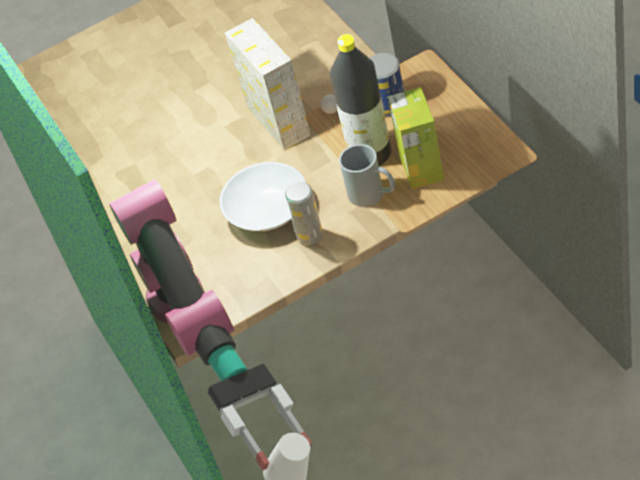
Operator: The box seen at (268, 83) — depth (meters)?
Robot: About 2.91 m.
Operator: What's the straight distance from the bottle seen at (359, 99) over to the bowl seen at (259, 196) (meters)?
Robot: About 0.31 m.
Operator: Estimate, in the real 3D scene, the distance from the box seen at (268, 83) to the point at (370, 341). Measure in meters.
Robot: About 1.13 m.
